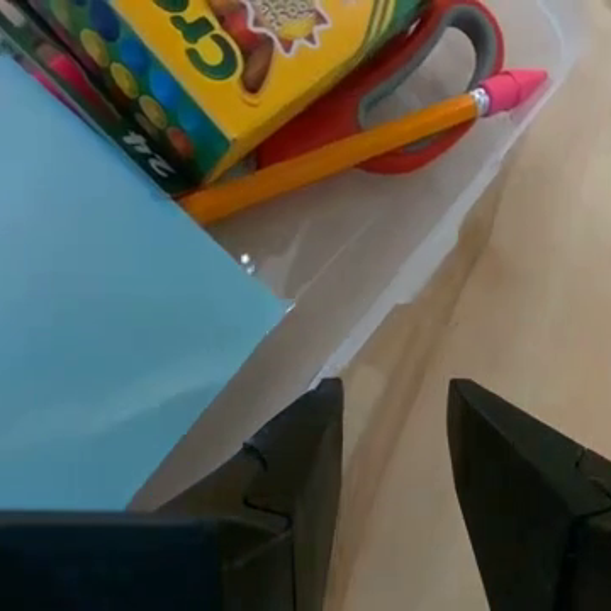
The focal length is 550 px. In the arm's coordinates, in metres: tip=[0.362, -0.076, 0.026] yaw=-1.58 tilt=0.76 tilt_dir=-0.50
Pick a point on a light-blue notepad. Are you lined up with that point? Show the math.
Light-blue notepad: at (38, 319)
Spot straight below the gripper: (333, 425)
Error right in the picture ≈ -0.068 m
Error up in the picture ≈ 0.014 m
Picture right, in the arm's axes = (cos(yaw), sin(yaw)) = (cos(-1.58), sin(-1.58)) = (-0.009, -1.000)
Picture up, in the arm's axes = (-sin(yaw), cos(yaw)) = (1.000, -0.009)
Move = error right · picture right + error up · picture up = -0.068 · (-0.009, -1.000) + 0.014 · (1.000, -0.009) = (0.015, 0.068) m
Target = tip + move = (0.362, -0.076) + (0.015, 0.068) = (0.377, -0.008) m
Distance to move = √(0.015² + 0.068²) = 0.070 m
Lined up (within 0.02 m)? 0.070 ≥ 0.02, so no
